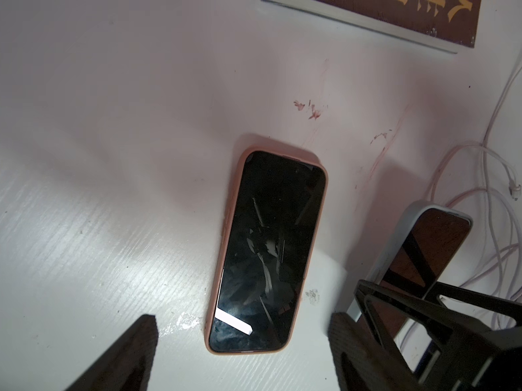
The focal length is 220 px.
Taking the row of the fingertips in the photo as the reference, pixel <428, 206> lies above it.
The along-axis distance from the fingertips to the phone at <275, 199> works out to 0.089 m.
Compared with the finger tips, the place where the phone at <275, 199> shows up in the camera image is higher.
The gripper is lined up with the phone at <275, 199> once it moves 0.024 m to the right and 0.009 m up.
